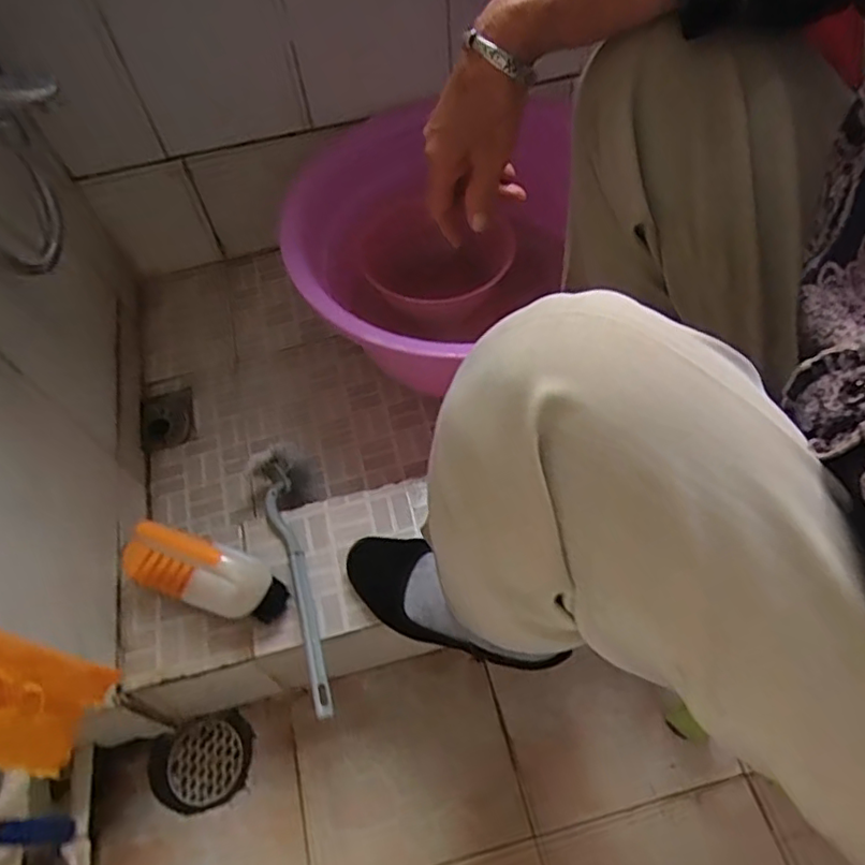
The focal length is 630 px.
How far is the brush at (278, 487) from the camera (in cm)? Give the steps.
Edge pixels: (261, 451), (333, 712)
True size across the line of sight ~ 30.8 cm
Size in pixels = sqrt((333 - 261)**2 + (712 - 451)**2) = 271 px
Depth = focal length * true size / size in pixels = 630 * 30.8 / 271 = 71.6 cm
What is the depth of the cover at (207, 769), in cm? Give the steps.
Edge pixels: (207, 717), (207, 810)
True size across the line of sight ~ 11.4 cm
Size in pixels = 810 - 717 = 93 px
Depth = focal length * true size / size in pixels = 630 * 11.4 / 93 = 77.2 cm
